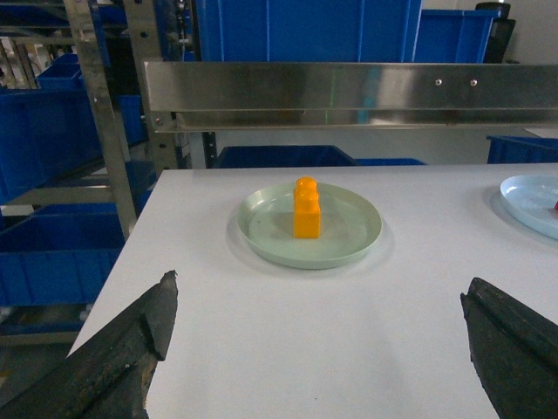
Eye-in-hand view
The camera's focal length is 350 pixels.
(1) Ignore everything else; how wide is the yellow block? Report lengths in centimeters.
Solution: 3 centimetres
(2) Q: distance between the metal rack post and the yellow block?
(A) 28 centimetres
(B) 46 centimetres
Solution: B
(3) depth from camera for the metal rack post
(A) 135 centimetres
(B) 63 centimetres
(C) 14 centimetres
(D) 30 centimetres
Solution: B
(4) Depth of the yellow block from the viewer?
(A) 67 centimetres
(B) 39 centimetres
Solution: B
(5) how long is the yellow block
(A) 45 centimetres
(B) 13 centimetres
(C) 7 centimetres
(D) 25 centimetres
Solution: C
